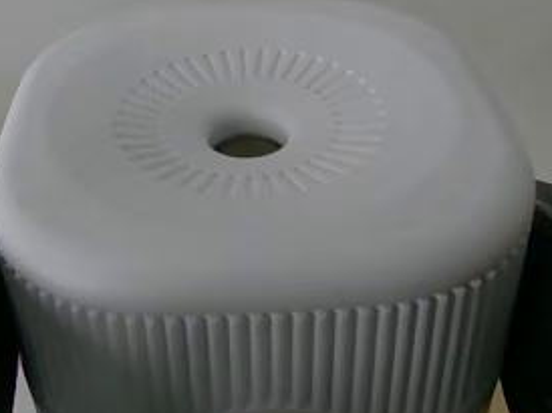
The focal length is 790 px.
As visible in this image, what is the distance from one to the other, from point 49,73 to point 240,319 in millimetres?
41

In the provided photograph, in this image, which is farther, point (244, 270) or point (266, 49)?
point (266, 49)

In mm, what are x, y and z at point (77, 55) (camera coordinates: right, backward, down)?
(-24, -93, -18)

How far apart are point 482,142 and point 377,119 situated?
0.011 metres

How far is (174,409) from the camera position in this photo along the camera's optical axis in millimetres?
75

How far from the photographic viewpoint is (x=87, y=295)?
6.9 cm

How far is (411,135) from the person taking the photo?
0.267 ft

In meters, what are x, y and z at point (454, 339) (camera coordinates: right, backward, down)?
(0.016, -0.076, 0.012)

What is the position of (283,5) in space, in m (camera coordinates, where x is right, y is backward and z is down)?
(0.001, -0.103, -0.027)

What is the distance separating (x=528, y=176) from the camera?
0.079 metres

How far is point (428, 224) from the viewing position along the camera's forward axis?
7.2 cm

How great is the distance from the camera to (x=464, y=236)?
0.235ft

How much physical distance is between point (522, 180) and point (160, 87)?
0.040 m

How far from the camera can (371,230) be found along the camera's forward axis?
7.1cm

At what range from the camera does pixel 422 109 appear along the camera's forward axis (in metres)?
0.085

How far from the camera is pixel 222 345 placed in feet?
0.230

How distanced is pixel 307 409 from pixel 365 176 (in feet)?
0.073

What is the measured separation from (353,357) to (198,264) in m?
0.016
